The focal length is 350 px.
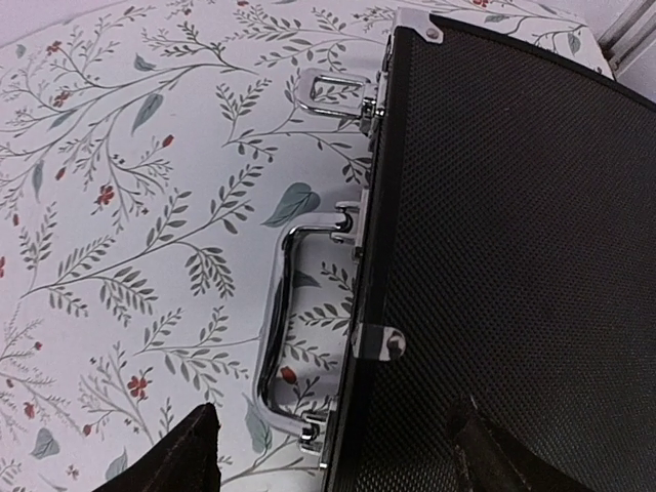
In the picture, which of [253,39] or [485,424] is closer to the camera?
[485,424]

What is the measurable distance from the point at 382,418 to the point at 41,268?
215 millimetres

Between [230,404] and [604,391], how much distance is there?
175 millimetres

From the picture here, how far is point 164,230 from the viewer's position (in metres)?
0.177

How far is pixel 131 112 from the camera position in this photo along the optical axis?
0.629ft

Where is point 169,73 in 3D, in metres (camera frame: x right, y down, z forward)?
(-0.107, -0.114, 0.198)

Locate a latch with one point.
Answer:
(338, 92)

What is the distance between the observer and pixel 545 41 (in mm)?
217

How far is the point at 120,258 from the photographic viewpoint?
0.567 feet

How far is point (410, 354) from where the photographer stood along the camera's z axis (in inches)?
4.21

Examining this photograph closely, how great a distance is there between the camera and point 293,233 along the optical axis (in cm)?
16.7

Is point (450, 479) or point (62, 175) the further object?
point (62, 175)

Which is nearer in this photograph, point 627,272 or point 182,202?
point 627,272

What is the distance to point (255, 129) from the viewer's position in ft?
0.623

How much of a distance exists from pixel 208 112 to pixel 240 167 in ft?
0.147

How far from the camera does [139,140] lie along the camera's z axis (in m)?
0.188

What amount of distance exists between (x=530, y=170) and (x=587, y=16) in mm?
281

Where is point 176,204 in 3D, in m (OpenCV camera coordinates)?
(-0.084, -0.022, 0.180)
